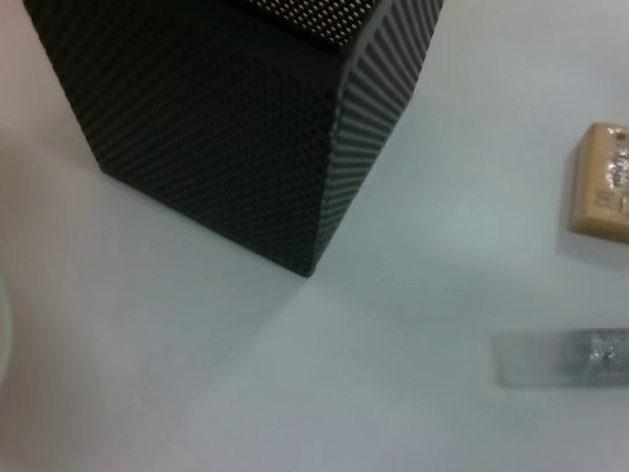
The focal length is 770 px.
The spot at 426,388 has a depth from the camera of 21.3cm.
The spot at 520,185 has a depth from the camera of 23.7cm.
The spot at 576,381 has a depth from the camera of 21.4cm.
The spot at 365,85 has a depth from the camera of 15.6cm.
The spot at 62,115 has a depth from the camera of 23.9cm.
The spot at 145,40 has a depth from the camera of 15.1cm.
